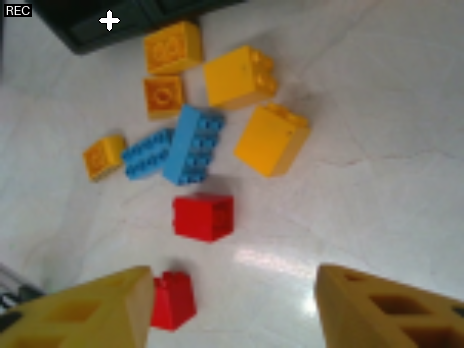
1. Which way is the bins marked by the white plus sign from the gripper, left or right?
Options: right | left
left
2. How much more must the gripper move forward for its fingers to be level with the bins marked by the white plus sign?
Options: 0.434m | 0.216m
0.216m
